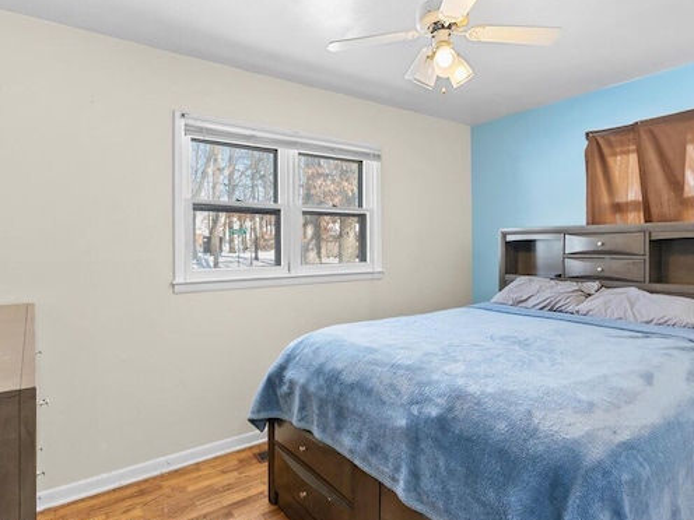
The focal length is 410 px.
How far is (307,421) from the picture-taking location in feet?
6.14

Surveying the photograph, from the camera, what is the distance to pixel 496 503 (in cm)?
110

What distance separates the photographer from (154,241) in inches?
102

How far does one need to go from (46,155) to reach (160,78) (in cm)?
80

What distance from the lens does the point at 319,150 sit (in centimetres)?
325

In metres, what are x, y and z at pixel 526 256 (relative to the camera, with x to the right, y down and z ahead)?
(1.61, -0.03, 3.64)

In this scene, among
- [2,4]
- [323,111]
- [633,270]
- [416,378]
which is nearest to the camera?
[416,378]

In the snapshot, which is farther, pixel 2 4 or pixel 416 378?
pixel 2 4

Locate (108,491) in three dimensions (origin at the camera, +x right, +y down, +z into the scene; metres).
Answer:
(-1.35, 1.32, 2.40)

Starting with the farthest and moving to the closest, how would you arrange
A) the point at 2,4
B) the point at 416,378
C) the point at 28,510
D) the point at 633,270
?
the point at 633,270 > the point at 2,4 > the point at 416,378 > the point at 28,510

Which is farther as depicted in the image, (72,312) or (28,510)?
(72,312)

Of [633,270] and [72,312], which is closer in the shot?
[72,312]

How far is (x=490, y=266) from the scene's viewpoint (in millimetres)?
4067

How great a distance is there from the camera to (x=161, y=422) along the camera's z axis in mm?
2612

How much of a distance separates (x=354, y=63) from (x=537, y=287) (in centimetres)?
206

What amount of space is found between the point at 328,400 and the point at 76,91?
218 cm

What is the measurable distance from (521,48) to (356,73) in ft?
3.59

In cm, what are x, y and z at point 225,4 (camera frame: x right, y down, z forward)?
(-61, -129, 211)

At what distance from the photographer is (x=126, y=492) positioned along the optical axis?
2.38m

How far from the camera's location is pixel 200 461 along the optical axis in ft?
8.88

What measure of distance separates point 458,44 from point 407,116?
1260 mm

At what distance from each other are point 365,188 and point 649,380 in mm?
2577

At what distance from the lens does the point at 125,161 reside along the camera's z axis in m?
2.49
